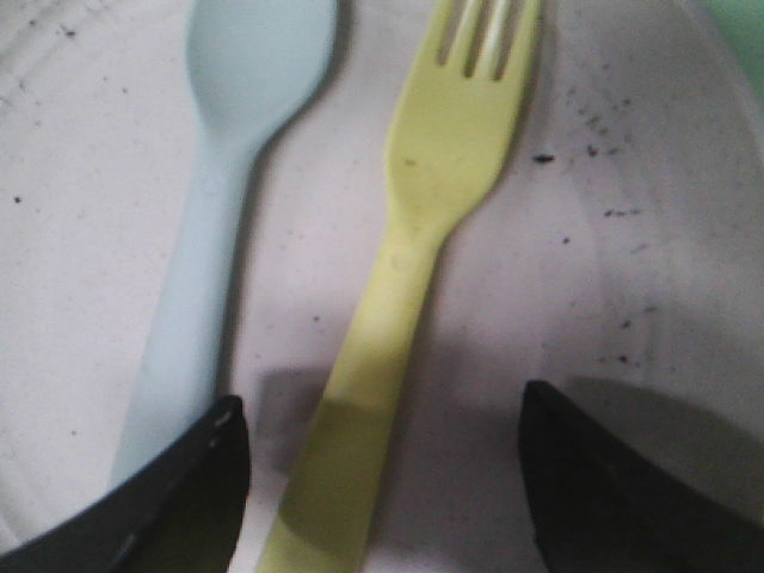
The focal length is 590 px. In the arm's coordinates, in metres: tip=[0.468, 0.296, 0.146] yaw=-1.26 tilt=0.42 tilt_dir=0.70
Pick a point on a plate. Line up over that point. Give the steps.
Plate: at (603, 277)
Going straight down, the gripper lands at: (394, 431)
Error right in the picture ~ 0.042 m
Error up in the picture ~ 0.031 m
Picture right, in the arm's axes = (cos(yaw), sin(yaw)) = (cos(-1.26), sin(-1.26)) = (0.306, -0.952)
Picture up, in the arm's axes = (-sin(yaw), cos(yaw)) = (0.952, 0.306)
Move = error right * picture right + error up * picture up = 0.042 * (0.306, -0.952) + 0.031 * (0.952, 0.306) = (0.042, -0.030) m
Goal = tip + move = (0.468, 0.296) + (0.042, -0.030) = (0.510, 0.266) m
Distance to move = sqrt(0.042**2 + (-0.030)**2) = 0.052 m
Lined up to begin with (within 0.02 m)? 0.052 >= 0.02, so no
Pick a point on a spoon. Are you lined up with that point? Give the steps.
Spoon: at (258, 54)
Going straight down, the gripper lands at: (394, 431)
Error right in the picture ~ -0.026 m
Error up in the picture ~ 0.078 m
Picture right, in the arm's axes = (cos(yaw), sin(yaw)) = (cos(-1.26), sin(-1.26)) = (0.306, -0.952)
Picture up, in the arm's axes = (-sin(yaw), cos(yaw)) = (0.952, 0.306)
Move = error right * picture right + error up * picture up = -0.026 * (0.306, -0.952) + 0.078 * (0.952, 0.306) = (0.066, 0.049) m
Goal = tip + move = (0.468, 0.296) + (0.066, 0.049) = (0.534, 0.345) m
Distance to move = sqrt(0.066**2 + 0.049**2) = 0.082 m
Lined up (within 0.02 m)? 0.082 >= 0.02, so no
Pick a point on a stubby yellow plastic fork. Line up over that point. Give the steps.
Stubby yellow plastic fork: at (460, 104)
Going straight down, the gripper lands at: (394, 431)
Error right in the picture ~ 0.015 m
Error up in the picture ~ 0.066 m
Picture right, in the arm's axes = (cos(yaw), sin(yaw)) = (cos(-1.26), sin(-1.26)) = (0.306, -0.952)
Picture up, in the arm's axes = (-sin(yaw), cos(yaw)) = (0.952, 0.306)
Move = error right * picture right + error up * picture up = 0.015 * (0.306, -0.952) + 0.066 * (0.952, 0.306) = (0.067, 0.006) m
Goal = tip + move = (0.468, 0.296) + (0.067, 0.006) = (0.535, 0.302) m
Distance to move = sqrt(0.067**2 + 0.006**2) = 0.067 m
Lined up to begin with (within 0.02 m)? 0.067 >= 0.02, so no
